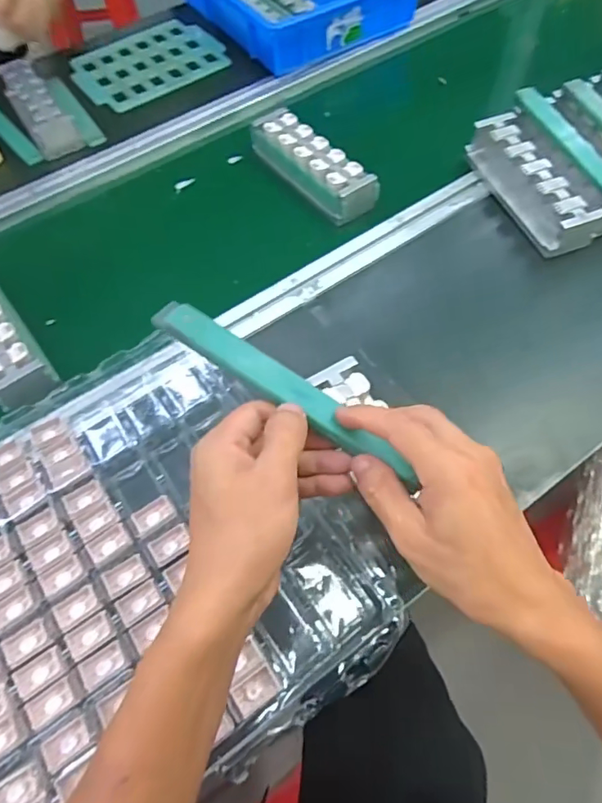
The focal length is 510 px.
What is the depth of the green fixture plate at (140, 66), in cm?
82.1
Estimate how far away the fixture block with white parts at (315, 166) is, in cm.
65.3
